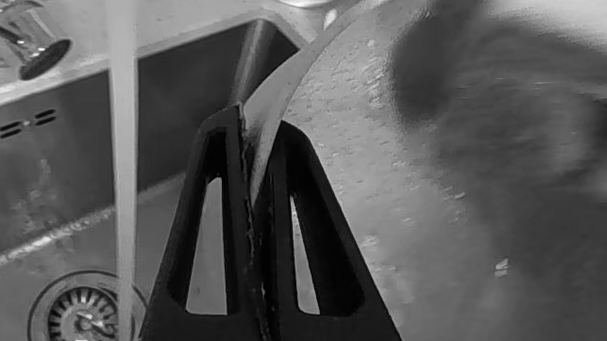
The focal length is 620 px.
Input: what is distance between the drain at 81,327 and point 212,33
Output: 30.1 cm
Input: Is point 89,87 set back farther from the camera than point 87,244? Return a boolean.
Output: False
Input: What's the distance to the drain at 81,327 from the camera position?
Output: 55.9 cm
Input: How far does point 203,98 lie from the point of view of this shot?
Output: 60.4 cm
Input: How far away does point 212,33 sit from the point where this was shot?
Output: 54.2 cm
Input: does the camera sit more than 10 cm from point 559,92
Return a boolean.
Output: True
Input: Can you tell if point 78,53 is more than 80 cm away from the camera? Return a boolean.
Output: False
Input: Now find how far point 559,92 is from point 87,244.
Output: 54.6 cm
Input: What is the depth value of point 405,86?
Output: 16.2 cm
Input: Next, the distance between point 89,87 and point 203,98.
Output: 14.2 cm
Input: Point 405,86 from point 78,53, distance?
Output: 37.9 cm
